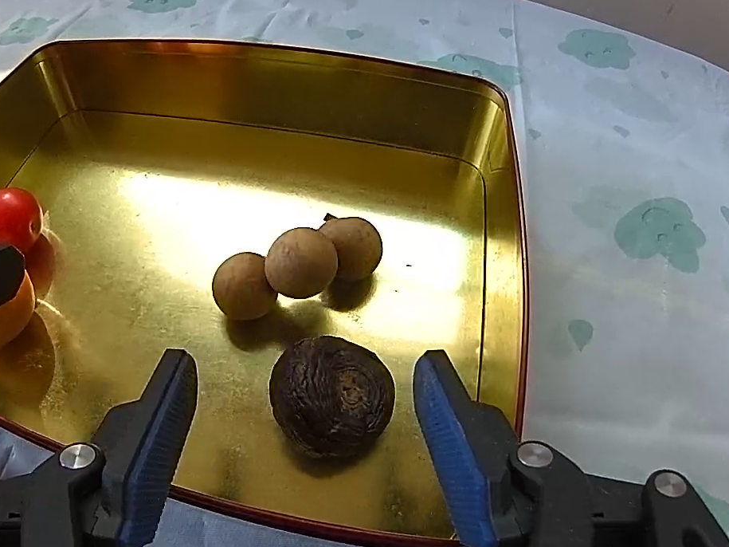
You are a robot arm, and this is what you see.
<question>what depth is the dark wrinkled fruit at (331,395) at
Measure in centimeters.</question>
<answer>13.4cm</answer>
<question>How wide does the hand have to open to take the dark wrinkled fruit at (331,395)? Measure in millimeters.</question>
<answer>38mm</answer>
